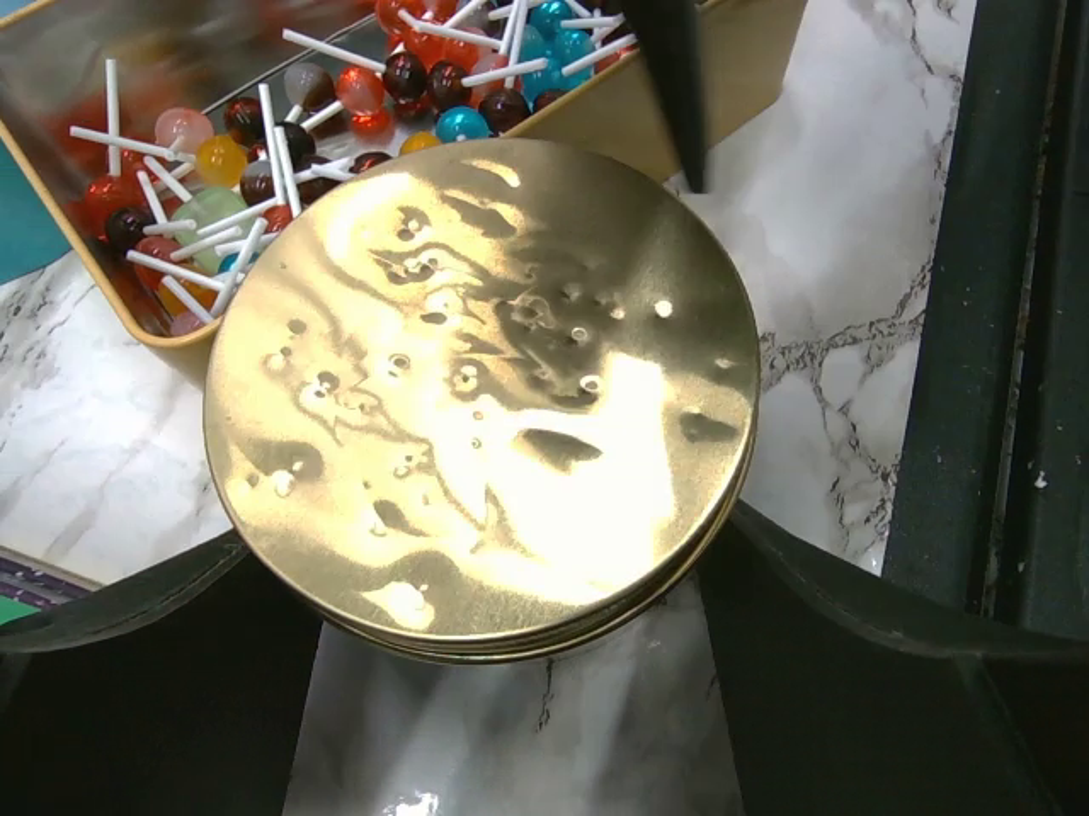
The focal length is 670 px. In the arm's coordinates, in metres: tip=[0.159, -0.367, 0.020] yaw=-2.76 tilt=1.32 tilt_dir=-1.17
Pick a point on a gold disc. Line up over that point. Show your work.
Gold disc: pixel (487, 400)
Where the gripper would land: (520, 500)
Offset right in the image ≈ 0.002 m
Offset up in the image ≈ -0.005 m (as if seen from straight overhead; perspective puts the point's pixel above the landing spot)
Image right, in the arm's axes = (cos(yaw), sin(yaw)) = (cos(-2.76), sin(-2.76)) = (-0.928, -0.372)
Image up, in the arm's axes = (-sin(yaw), cos(yaw)) = (0.372, -0.928)
Move = offset right · image right + offset up · image up = 0.002 · (-0.928, -0.372) + (-0.005) · (0.372, -0.928) = (-0.004, 0.004) m
New position = tip + move = (0.159, -0.367) + (-0.004, 0.004) = (0.155, -0.363) m
Length of the move = √((-0.004)² + 0.004²) = 0.006 m
Lined up already (within 0.02 m)? 0.006 < 0.02, so yes
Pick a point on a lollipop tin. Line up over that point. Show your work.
Lollipop tin: pixel (751, 62)
Where the gripper would land: (520, 500)
Offset right in the image ≈ 0.062 m
Offset up in the image ≈ 0.114 m
Image right, in the arm's axes = (cos(yaw), sin(yaw)) = (cos(-2.76), sin(-2.76)) = (-0.928, -0.372)
Image up, in the arm's axes = (-sin(yaw), cos(yaw)) = (0.372, -0.928)
Move = offset right · image right + offset up · image up = 0.062 · (-0.928, -0.372) + 0.114 · (0.372, -0.928) = (-0.015, -0.129) m
New position = tip + move = (0.159, -0.367) + (-0.015, -0.129) = (0.144, -0.496) m
Length of the move = √((-0.015)² + (-0.129)²) = 0.130 m
Lined up already (within 0.02 m)? 0.130 ≥ 0.02, so no
